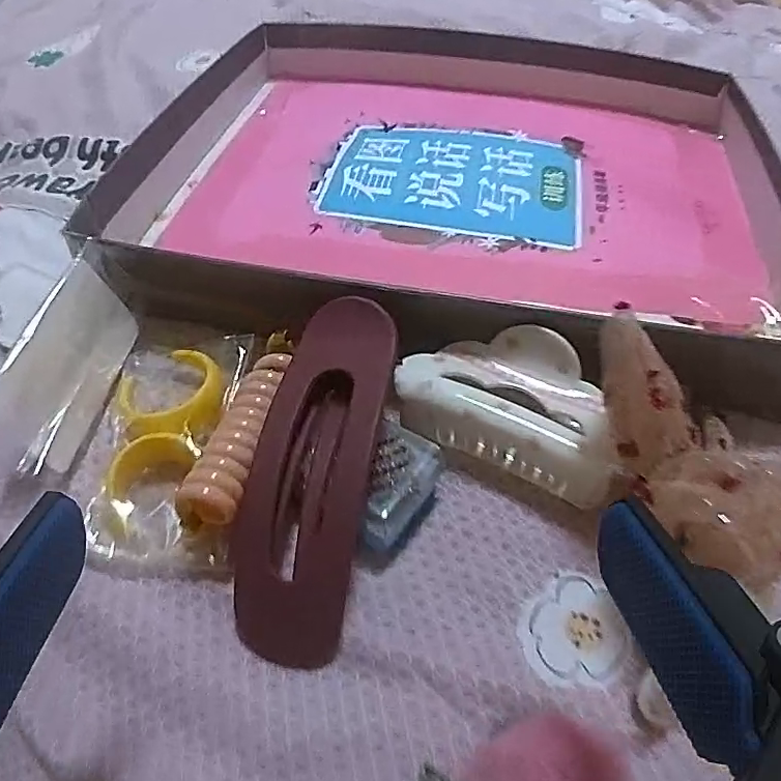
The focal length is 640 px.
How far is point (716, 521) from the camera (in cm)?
12.0
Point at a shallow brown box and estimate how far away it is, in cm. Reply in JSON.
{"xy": [735, 372], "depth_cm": 18.5}
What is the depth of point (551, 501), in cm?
18.4
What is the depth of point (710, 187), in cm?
29.0
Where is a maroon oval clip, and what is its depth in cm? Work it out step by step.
Position in the image: (309, 475)
Endpoints: (251, 468), (367, 491)
Size in pixels = √((367 - 251)² + (491 - 468)²) = 118 px
Actual size ≈ 3.2 cm
Depth = focal length · actual size / size in pixels = 640 · 3.2 / 118 = 17.4 cm
